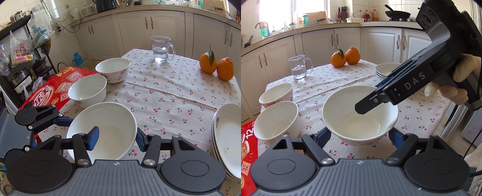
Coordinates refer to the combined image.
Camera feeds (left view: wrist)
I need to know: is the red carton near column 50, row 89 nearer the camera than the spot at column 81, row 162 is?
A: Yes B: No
B
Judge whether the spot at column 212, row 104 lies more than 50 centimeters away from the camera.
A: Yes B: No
B
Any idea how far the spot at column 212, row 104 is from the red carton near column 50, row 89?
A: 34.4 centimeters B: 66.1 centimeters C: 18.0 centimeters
B
